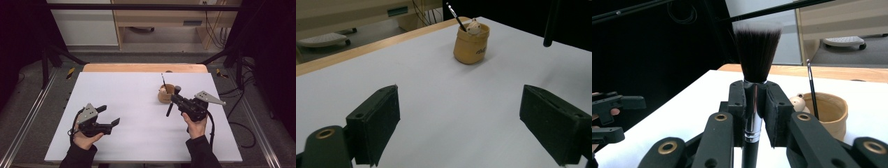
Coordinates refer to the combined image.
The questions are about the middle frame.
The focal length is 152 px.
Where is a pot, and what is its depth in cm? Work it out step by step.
Position in the image: (471, 47)
Edges: (456, 39), (487, 46)
Apparent span = √((487 - 456)² + (46 - 39)²) = 32 px
Real span ≈ 7.7 cm
Distance = focal length × real span / apparent span = 152 × 7.7 / 32 = 36.6 cm
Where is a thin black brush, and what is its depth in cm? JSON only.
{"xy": [455, 14], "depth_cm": 35.0}
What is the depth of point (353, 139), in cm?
6.3
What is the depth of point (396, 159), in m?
0.204
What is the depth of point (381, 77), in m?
0.334
